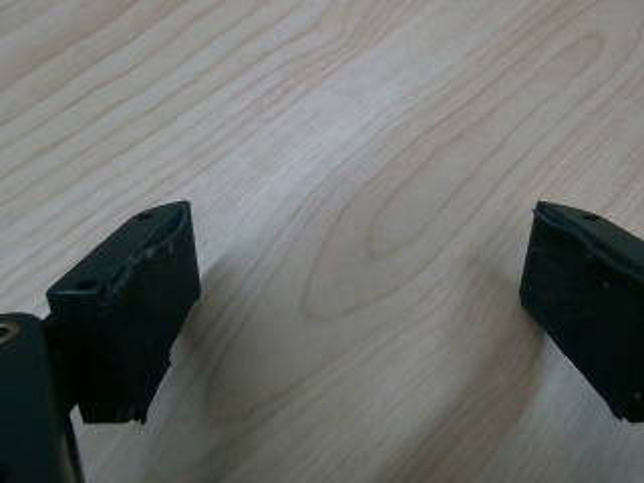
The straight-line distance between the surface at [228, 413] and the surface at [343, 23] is twelve centimetres.
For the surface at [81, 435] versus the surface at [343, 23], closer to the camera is the surface at [81, 435].
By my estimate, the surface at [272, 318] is ten centimetres from the camera.
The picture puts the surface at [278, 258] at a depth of eleven centimetres.
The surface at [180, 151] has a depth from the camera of twelve centimetres.
